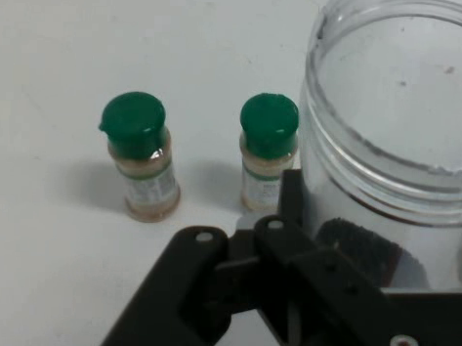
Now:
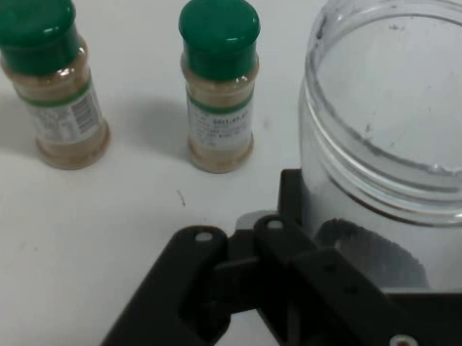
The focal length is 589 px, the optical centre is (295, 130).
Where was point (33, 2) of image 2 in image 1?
[135, 107]
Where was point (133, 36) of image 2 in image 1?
[192, 109]
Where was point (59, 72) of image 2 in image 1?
[151, 157]
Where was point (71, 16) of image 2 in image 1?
[163, 118]
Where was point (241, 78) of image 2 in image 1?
[286, 155]
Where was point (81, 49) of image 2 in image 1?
[167, 136]
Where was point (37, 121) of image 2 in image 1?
[131, 189]
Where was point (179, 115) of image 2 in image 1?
[235, 176]
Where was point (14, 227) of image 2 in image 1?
[113, 269]
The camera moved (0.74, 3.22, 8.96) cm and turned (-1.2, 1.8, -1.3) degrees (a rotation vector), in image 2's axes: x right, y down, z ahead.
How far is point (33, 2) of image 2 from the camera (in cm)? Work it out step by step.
In image 1: (135, 107)
Lens distortion: small
With the camera's turn undone = (135, 107) rotated by (1.2, -1.8, 1.3) degrees = (115, 90)
Shift in y = 90 - 2 = 88 px
Pixels from centre = 90 - 130 = -40 px
Depth = (focal length * move down - pixels from centre * move ahead) / shift = (589 * 3.22 - (-40) * 8.96) / 88 = (1896.58 - (-358.4)) / 88 = 2254.98 / 88 = 25.6 cm
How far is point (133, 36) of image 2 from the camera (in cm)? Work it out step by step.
In image 1: (192, 109)
Lens distortion: small
With the camera's turn undone = (192, 109) rotated by (1.2, -1.8, 1.3) degrees = (173, 94)
Shift in y = 94 - 36 = 58 px
Pixels from centre = 94 - 130 = -36 px
Depth = (focal length * move down - pixels from centre * move ahead) / shift = (589 * 3.22 - (-36) * 8.96) / 58 = (1896.58 - (-322.56)) / 58 = 2219.14 / 58 = 38.3 cm
